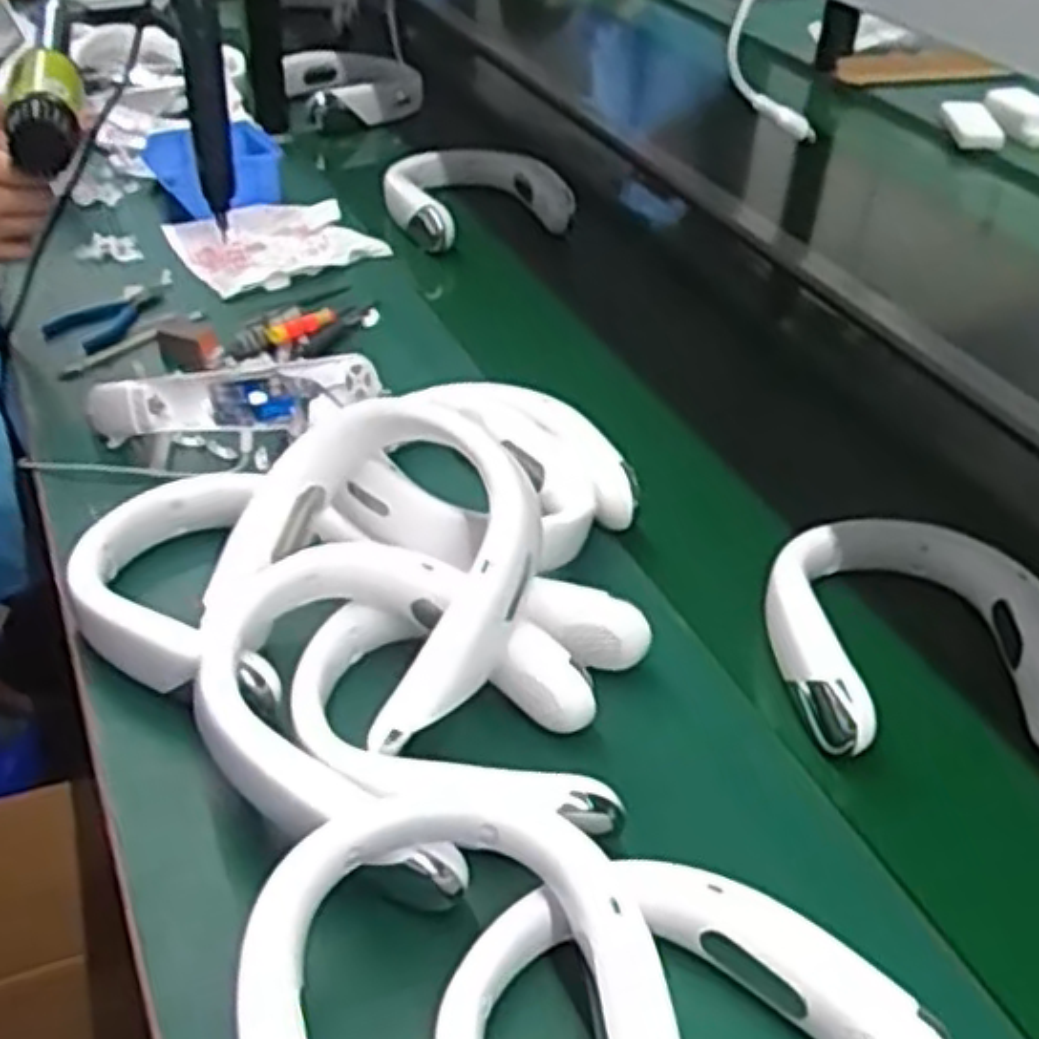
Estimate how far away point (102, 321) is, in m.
1.042
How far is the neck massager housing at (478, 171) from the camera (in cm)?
133.3
